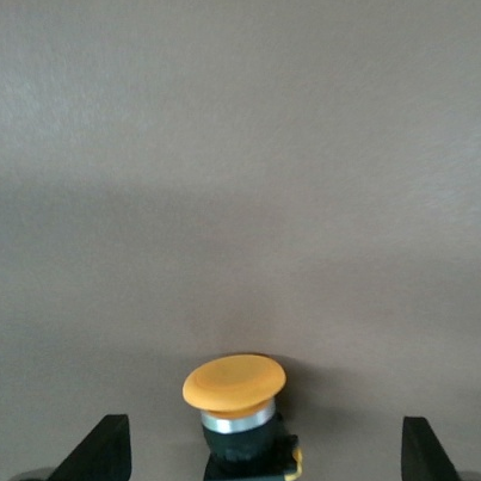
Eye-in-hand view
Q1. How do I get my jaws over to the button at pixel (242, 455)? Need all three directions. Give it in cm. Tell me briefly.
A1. 0.9 cm to the left, 0.6 cm down and 0.3 cm forward, gripper frame.

